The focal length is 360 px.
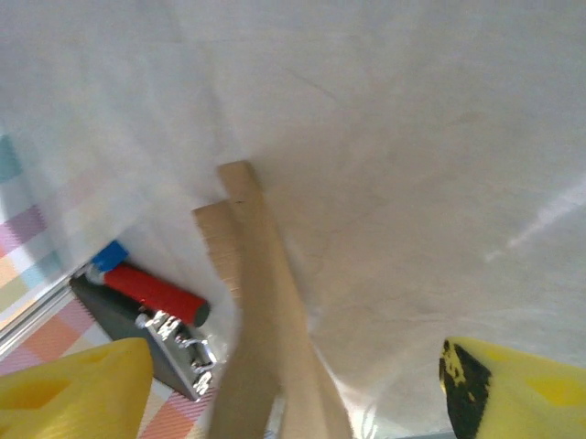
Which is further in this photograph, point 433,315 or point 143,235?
point 143,235

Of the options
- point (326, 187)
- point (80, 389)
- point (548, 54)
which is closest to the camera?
point (80, 389)

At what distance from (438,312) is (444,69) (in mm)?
198

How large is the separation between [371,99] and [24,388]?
0.203m

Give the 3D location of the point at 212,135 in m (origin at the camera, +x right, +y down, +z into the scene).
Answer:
(-0.063, -0.071, 0.299)

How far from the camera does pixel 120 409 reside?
0.079m

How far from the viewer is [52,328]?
2.835 feet

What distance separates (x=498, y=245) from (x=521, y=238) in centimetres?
1.5

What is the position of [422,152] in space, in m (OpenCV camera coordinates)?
(0.081, -0.041, 0.217)

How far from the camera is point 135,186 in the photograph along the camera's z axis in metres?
0.420

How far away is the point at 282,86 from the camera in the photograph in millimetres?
236

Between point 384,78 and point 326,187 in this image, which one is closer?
point 384,78

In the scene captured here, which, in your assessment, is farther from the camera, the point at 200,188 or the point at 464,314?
the point at 200,188

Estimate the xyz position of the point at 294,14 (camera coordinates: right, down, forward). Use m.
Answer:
(0.003, -0.117, 0.202)

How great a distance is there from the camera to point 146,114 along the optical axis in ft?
1.067

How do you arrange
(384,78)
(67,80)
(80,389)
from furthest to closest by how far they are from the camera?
(67,80) > (384,78) > (80,389)

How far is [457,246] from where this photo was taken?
247mm

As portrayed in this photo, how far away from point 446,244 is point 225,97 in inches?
7.54

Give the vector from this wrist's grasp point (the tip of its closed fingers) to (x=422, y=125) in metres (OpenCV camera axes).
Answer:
(0.076, -0.090, 0.113)

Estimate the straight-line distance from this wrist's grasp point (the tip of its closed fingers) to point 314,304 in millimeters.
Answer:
299

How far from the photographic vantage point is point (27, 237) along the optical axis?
0.689m

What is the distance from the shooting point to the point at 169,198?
39.7 centimetres

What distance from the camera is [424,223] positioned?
0.249 metres

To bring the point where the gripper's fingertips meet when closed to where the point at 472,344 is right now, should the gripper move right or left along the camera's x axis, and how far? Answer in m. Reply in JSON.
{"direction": "right", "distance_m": 0.041}

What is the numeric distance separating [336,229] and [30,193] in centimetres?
59.3

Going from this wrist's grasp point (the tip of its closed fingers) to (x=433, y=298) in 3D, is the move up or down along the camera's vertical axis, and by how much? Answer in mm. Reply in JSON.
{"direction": "down", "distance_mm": 28}
